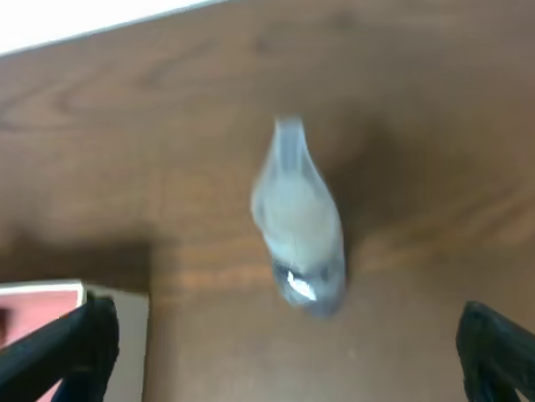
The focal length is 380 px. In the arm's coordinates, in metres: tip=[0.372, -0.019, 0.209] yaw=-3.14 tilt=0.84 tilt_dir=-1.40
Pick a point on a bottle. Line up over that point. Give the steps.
Bottle: pixel (294, 209)
Going straight down, the gripper lands at: (339, 344)
Offset right in the picture ≈ -0.007 m
Offset up in the picture ≈ 0.054 m
Picture right, in the arm's axes = (cos(yaw), sin(yaw)) = (cos(-3.14), sin(-3.14)) = (-1.000, -0.002)
Picture up, in the arm's axes = (-sin(yaw), cos(yaw)) = (0.002, -1.000)
Move = offset right × picture right + offset up × picture up = -0.007 × (-1.000, -0.002) + 0.054 × (0.002, -1.000) = (0.007, -0.054) m
Goal = tip + move = (0.372, -0.019) + (0.007, -0.054) = (0.379, -0.073) m
Distance to move = √(0.007² + (-0.054)²) = 0.054 m
Lined up already (within 0.02 m)? 0.054 ≥ 0.02, so no
